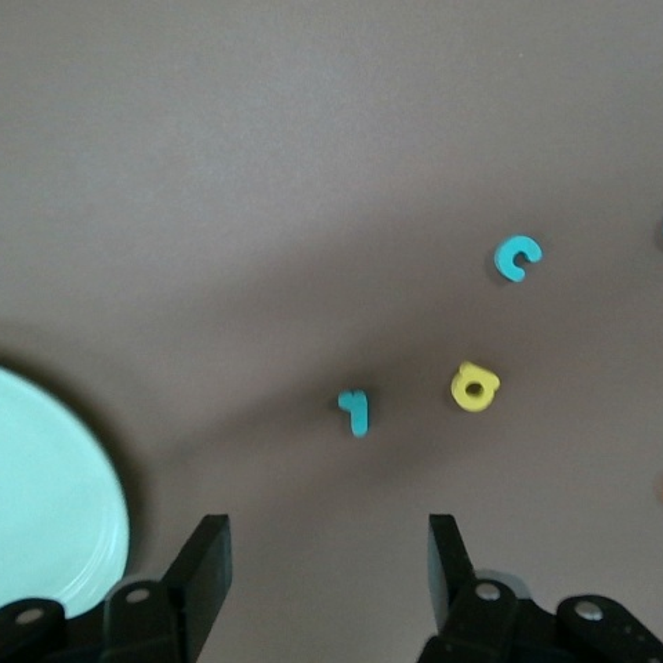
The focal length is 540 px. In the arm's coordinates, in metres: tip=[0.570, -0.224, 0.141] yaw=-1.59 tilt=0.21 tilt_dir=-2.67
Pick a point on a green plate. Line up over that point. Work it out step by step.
Green plate: pixel (21, 511)
Spot straight below the gripper: (318, 376)
Error right in the image: about -0.170 m
Error up in the image: about -0.068 m
Image right, in the arm's axes = (cos(yaw), sin(yaw)) = (cos(-1.59), sin(-1.59)) = (-0.019, -1.000)
Image up, in the arm's axes = (-sin(yaw), cos(yaw)) = (1.000, -0.019)
Move = error right * image right + error up * image up = -0.170 * (-0.019, -1.000) + (-0.068) * (1.000, -0.019) = (-0.065, 0.171) m
Target = tip + move = (0.570, -0.224) + (-0.065, 0.171) = (0.505, -0.053) m
Distance to move = sqrt((-0.065)^2 + 0.171^2) = 0.183 m
Lined up before moving (within 0.02 m)? 0.183 >= 0.02, so no
